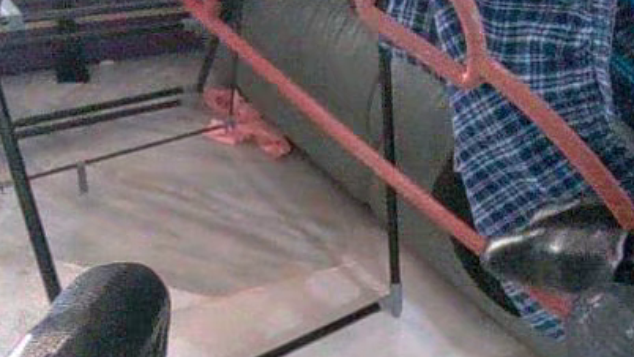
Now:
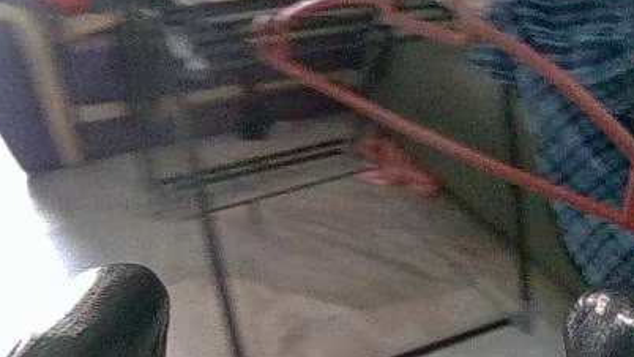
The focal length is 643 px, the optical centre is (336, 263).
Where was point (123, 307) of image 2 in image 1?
on the gripper
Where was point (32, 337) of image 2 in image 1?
on the gripper
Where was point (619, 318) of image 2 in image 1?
on the gripper
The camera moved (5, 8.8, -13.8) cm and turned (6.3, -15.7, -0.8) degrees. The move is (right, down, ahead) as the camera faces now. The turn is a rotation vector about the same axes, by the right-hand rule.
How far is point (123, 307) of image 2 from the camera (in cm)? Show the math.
Same point in image 1: it moves with the camera, so can't triangulate
Depth ≈ 8.5 cm
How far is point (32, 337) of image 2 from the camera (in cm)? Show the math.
Same point in image 1: it moves with the camera, so can't triangulate
Depth ≈ 7.7 cm
